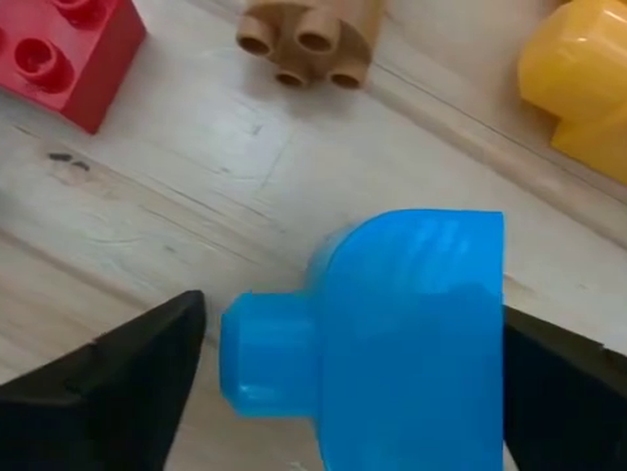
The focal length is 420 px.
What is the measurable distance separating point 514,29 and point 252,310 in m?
0.106

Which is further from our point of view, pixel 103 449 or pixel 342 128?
pixel 342 128

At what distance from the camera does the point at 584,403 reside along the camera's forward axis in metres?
0.069

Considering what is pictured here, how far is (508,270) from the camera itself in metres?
0.121

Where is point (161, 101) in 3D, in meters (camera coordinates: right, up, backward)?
(-0.039, 0.034, -0.106)

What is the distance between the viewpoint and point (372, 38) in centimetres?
9.5

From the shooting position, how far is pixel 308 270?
0.353 feet

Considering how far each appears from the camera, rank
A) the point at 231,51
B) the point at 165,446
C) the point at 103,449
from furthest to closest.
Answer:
the point at 231,51
the point at 165,446
the point at 103,449

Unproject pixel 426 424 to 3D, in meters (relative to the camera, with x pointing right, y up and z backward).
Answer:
(0.022, -0.037, -0.084)

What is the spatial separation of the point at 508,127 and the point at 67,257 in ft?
0.401

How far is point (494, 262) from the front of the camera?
8.8 cm

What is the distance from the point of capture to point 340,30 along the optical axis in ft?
0.301

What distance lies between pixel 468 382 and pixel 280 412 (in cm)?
3.8

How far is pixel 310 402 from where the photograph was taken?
83mm

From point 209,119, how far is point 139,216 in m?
0.030

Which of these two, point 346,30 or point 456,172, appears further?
point 456,172

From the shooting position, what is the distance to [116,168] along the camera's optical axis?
10.4cm

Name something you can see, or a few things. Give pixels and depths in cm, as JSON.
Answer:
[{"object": "red brick", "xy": [20, 47], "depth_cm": 8.2}, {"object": "small blue brick", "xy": [400, 332], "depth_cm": 8.4}, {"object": "yellow brick", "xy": [626, 90], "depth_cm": 9.9}]
